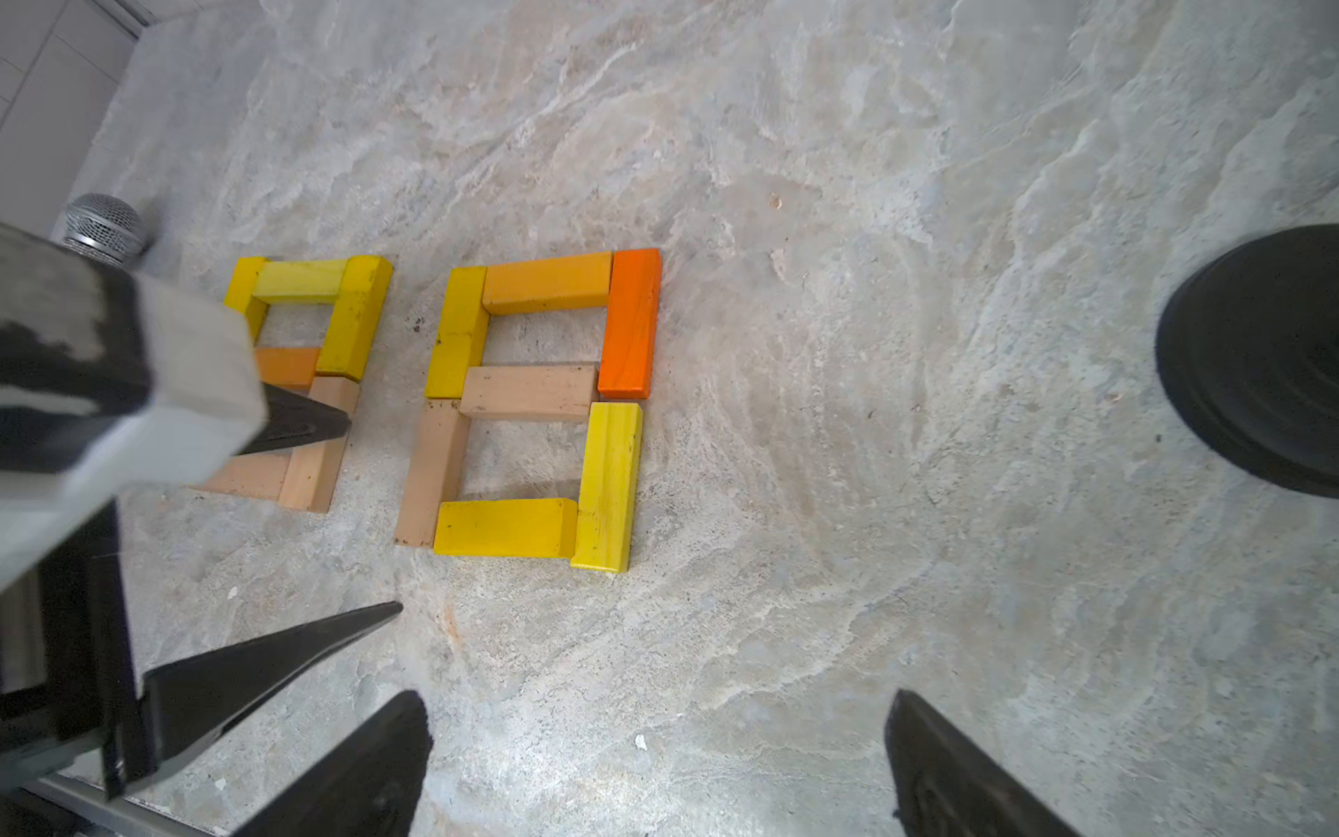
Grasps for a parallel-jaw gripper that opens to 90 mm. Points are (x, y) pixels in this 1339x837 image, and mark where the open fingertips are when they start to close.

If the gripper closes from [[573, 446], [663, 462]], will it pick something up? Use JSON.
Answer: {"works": true}

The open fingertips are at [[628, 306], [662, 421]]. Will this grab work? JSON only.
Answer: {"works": false, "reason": "finger_hits_object"}

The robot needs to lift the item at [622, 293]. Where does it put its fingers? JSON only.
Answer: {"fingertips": [[536, 342], [555, 458]]}

